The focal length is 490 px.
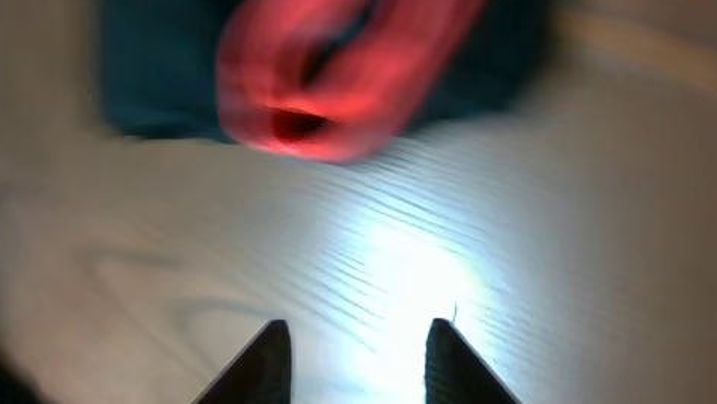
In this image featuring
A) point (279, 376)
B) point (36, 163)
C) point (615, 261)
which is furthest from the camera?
point (36, 163)

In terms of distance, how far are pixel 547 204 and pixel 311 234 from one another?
0.125 m

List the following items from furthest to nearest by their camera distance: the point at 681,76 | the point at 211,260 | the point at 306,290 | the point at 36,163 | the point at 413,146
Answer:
the point at 36,163 → the point at 211,260 → the point at 306,290 → the point at 413,146 → the point at 681,76

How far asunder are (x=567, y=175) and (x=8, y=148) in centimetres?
40.2

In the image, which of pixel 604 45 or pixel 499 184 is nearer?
pixel 604 45

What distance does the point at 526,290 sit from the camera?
0.229m

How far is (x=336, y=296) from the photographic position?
276mm

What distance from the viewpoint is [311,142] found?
15.5 cm

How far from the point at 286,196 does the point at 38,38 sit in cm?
22.2

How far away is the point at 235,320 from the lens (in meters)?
0.314

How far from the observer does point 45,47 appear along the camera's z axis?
0.332m

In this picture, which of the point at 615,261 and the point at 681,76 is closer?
the point at 681,76

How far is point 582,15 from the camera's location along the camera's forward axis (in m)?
0.192

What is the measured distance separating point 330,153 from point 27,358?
1.391 ft

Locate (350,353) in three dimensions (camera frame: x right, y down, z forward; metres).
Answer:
(-0.005, 0.086, 0.282)

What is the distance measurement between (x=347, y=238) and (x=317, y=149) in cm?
11.3

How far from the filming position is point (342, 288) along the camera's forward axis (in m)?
0.273

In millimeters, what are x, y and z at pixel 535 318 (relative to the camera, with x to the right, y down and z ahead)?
(83, 54, 231)

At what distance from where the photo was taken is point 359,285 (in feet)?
0.880

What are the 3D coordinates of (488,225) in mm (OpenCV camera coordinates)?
(61, 11, 229)

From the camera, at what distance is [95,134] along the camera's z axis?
330mm

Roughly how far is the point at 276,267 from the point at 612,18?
0.211 meters

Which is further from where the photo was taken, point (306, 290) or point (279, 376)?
point (306, 290)
